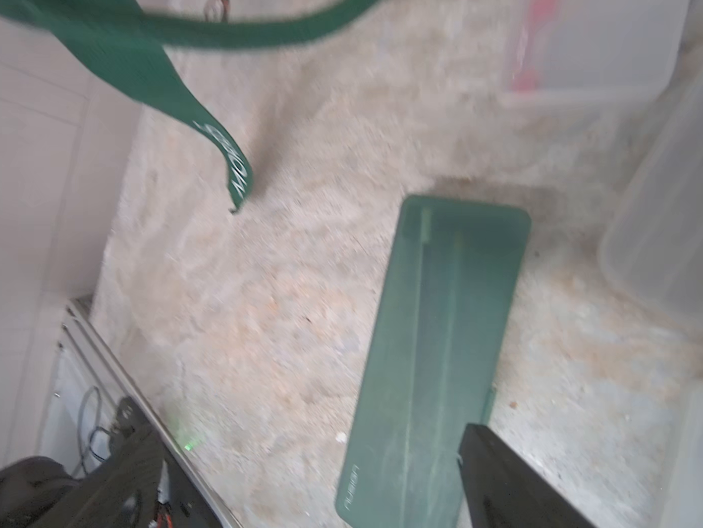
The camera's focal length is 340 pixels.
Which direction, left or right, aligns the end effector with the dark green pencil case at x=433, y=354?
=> Easy: right.
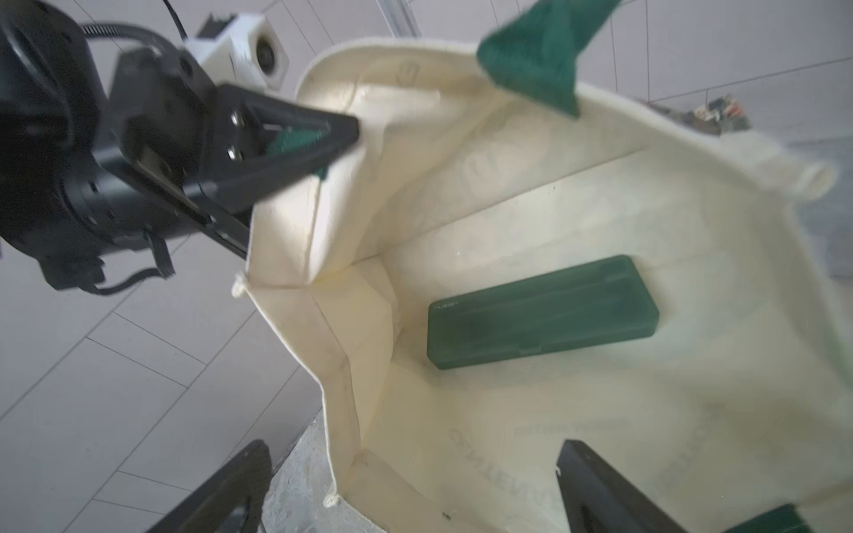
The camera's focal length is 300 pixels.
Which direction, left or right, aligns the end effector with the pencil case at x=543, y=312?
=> Easy: right.
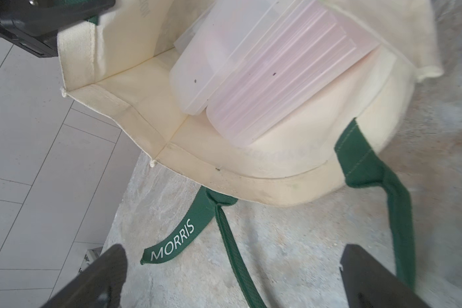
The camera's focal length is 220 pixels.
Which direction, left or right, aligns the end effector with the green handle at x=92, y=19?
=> Easy: left.
